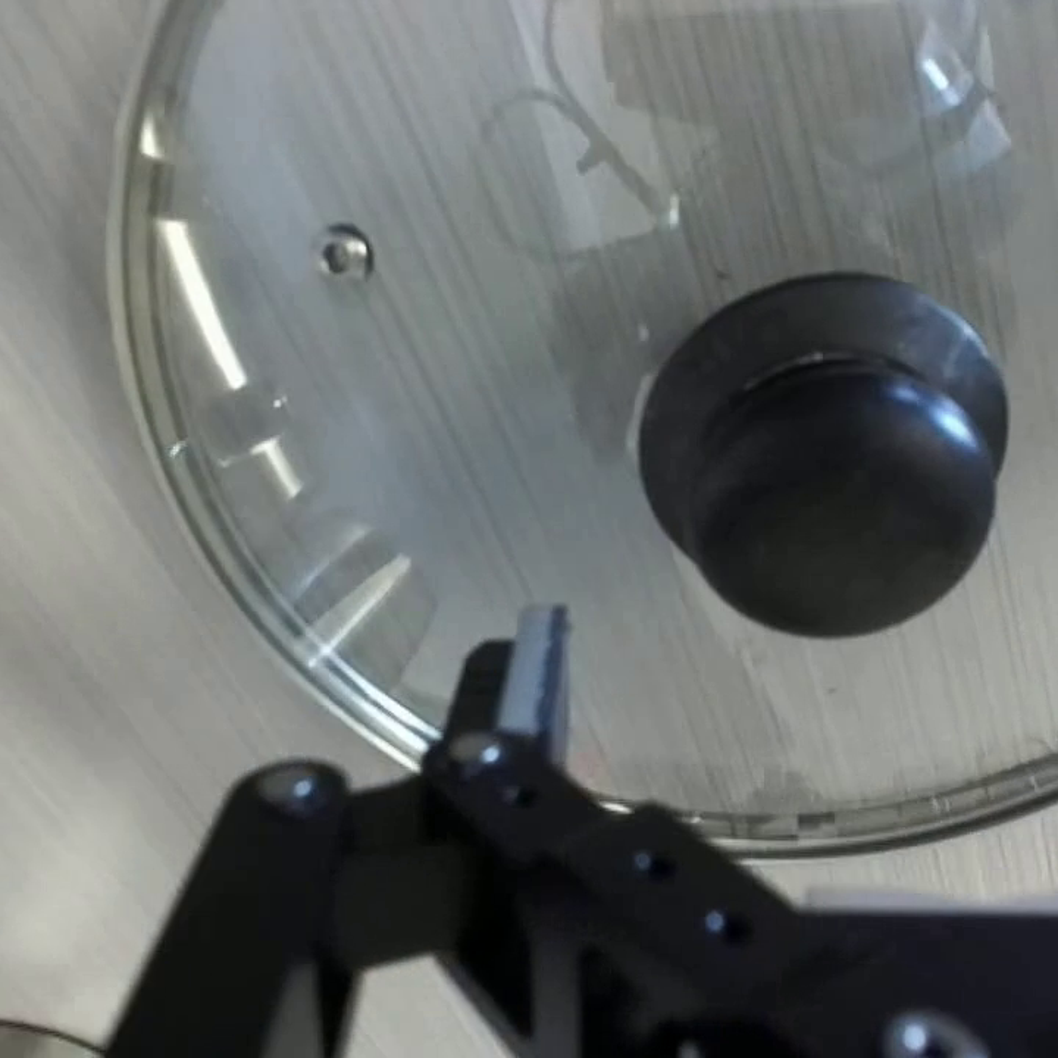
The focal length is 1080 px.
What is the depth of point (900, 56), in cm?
17.1
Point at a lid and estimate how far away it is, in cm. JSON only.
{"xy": [853, 335], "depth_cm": 17.1}
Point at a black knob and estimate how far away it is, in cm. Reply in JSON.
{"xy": [828, 398], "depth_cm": 16.1}
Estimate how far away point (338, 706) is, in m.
0.24
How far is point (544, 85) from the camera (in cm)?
17.4
